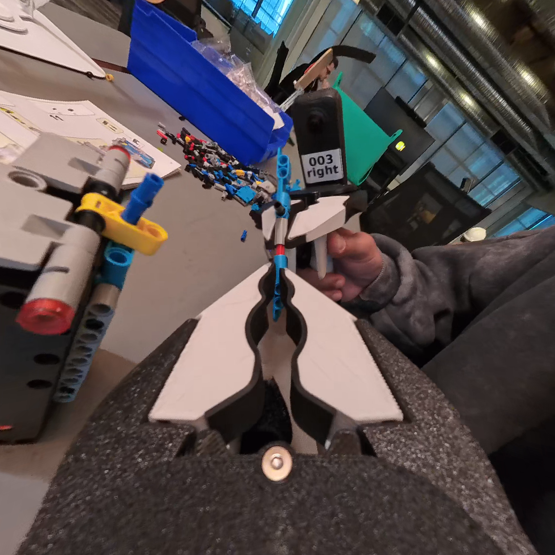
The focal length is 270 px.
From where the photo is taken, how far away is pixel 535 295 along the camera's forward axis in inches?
9.76

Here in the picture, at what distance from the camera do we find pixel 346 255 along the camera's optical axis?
251 mm

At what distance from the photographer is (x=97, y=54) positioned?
467mm

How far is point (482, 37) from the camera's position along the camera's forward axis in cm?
380.0

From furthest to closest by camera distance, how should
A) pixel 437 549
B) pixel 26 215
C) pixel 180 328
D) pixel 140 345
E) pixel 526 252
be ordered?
pixel 526 252, pixel 140 345, pixel 180 328, pixel 26 215, pixel 437 549

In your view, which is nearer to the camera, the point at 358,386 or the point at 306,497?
the point at 306,497

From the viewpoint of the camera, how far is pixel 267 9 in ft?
17.167

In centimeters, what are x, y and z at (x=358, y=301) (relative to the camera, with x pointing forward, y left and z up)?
(31.8, -9.8, -3.1)

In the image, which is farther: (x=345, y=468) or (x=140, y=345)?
(x=140, y=345)

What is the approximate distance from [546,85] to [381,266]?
19.106 feet

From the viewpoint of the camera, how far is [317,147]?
265 mm

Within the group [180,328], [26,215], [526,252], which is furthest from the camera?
[526,252]

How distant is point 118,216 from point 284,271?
0.070m

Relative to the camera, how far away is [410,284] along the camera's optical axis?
0.319m

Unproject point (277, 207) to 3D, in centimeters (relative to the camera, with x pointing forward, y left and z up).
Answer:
(16.0, 0.0, 4.1)

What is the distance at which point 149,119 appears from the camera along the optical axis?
16.54 inches

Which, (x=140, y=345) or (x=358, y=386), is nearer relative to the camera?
(x=358, y=386)

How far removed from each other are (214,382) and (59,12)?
0.732m

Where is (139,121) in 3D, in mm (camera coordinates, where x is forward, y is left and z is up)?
(396, 196, 221)

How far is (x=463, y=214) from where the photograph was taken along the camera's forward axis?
127.6 cm

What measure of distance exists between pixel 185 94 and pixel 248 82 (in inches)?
5.32

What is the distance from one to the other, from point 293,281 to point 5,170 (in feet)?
0.307
